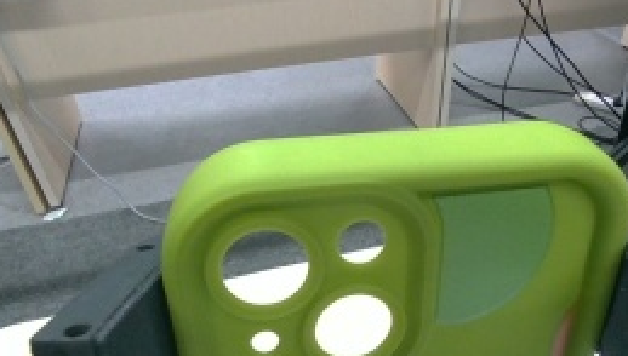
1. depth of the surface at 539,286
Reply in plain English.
It's about 0.085 meters away.
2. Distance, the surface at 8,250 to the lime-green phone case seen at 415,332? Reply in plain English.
They're about 1.640 meters apart.
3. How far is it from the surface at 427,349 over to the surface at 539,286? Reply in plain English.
Somewhere around 0.022 meters.
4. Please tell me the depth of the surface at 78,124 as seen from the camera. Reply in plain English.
Maybe 2.069 meters.
